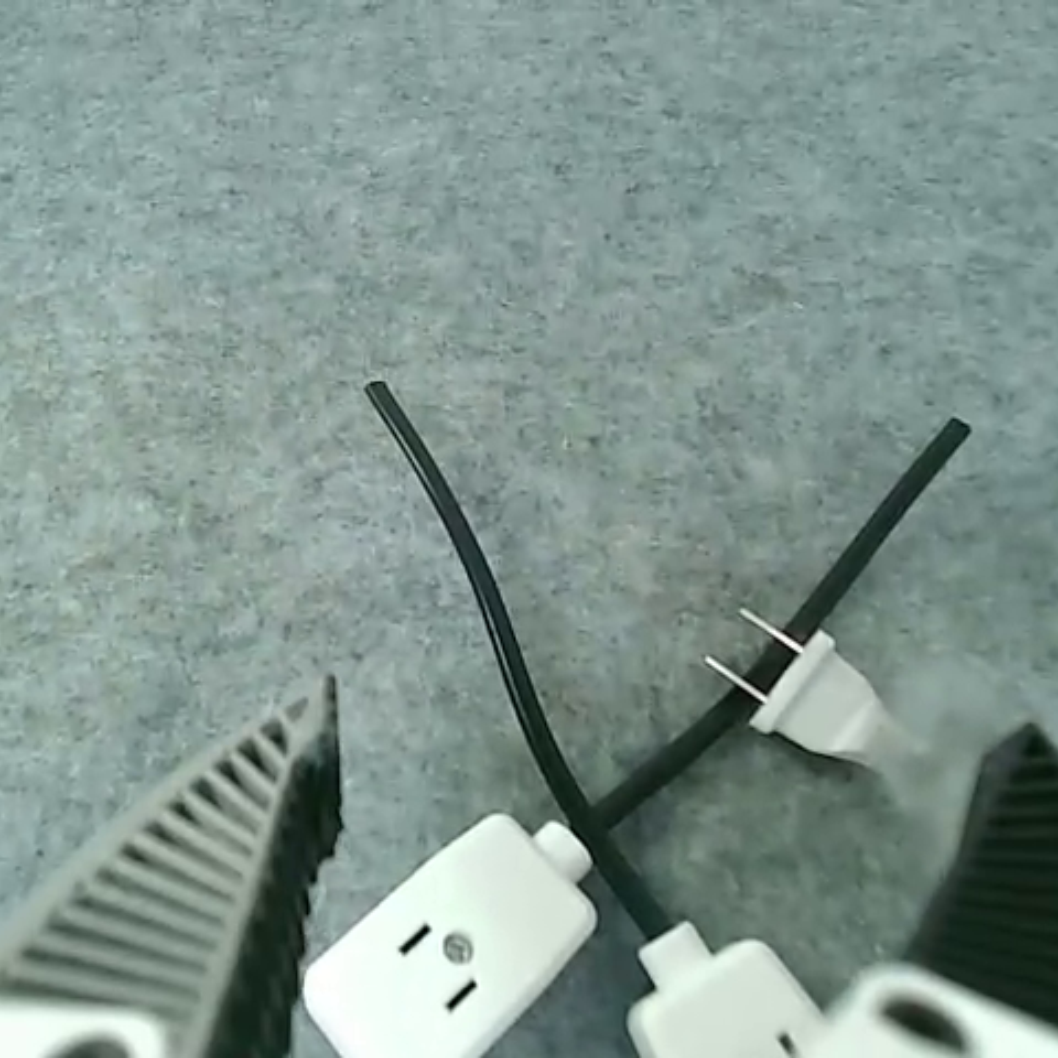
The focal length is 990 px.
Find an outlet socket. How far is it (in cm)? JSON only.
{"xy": [450, 962], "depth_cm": 17.6}
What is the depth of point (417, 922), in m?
0.179
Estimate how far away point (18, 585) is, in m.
0.235
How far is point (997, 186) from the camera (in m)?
0.280
